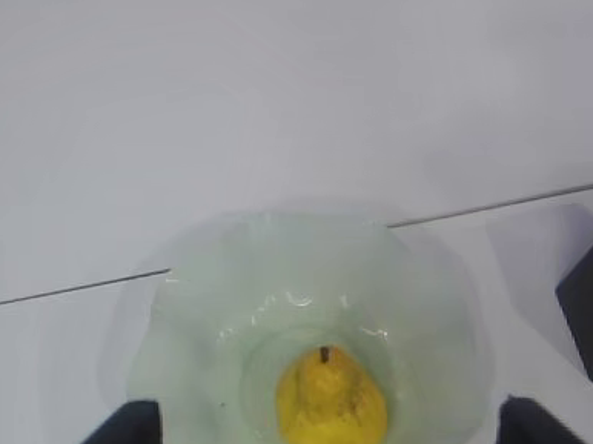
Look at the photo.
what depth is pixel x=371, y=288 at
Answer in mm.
About 518 mm.
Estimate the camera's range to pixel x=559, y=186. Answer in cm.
About 58.2 cm.
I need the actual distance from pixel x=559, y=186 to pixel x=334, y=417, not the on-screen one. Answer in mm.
About 272 mm.
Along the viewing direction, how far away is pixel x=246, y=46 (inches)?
About 25.3 in.
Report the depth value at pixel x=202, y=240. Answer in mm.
About 559 mm.
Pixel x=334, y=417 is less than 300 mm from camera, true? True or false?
False.
